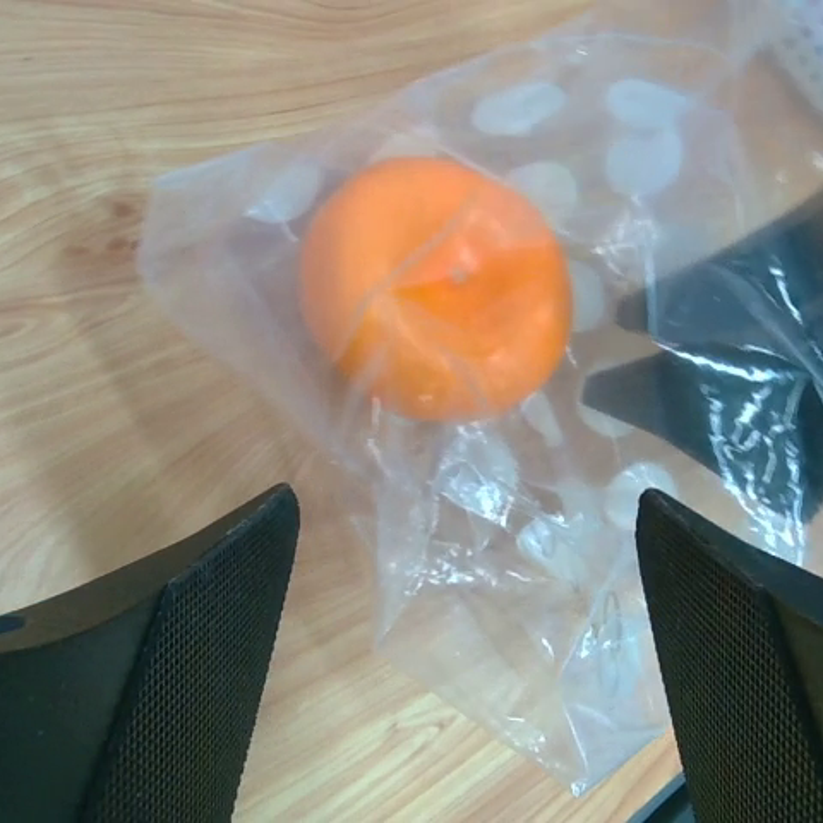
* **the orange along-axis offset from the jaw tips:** 8.3cm
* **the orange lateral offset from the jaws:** 1.0cm left
